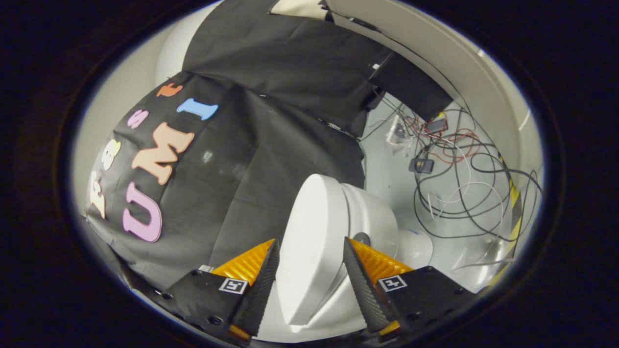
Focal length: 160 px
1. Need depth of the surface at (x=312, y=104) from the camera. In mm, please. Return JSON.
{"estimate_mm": 988}
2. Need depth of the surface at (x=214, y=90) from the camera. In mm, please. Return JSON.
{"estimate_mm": 860}
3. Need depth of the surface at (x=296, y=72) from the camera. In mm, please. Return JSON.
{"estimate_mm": 850}
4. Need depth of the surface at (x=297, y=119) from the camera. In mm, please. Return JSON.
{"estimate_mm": 992}
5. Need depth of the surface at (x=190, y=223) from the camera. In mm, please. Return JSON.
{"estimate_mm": 564}
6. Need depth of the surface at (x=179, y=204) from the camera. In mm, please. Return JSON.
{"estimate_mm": 569}
